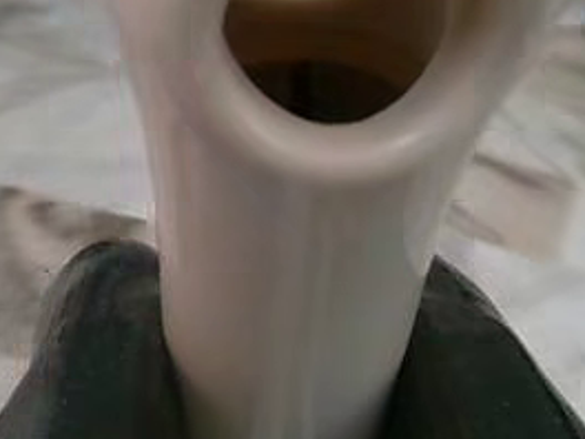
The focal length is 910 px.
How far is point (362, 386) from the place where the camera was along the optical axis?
0.245 ft

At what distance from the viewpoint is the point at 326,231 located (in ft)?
0.204

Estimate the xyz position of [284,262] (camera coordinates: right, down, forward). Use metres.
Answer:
(-0.001, 0.003, 0.063)

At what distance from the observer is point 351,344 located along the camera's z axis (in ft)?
0.230

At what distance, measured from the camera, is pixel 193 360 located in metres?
0.072

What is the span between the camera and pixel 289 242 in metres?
0.062

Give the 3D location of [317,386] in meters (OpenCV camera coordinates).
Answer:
(0.002, 0.013, 0.072)

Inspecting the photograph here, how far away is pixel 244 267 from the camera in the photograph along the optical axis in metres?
0.064

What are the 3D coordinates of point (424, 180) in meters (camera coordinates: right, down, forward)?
(0.009, -0.003, 0.063)

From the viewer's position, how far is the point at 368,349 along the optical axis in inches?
2.82

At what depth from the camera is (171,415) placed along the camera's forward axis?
71 mm

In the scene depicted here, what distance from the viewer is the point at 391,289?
0.225ft
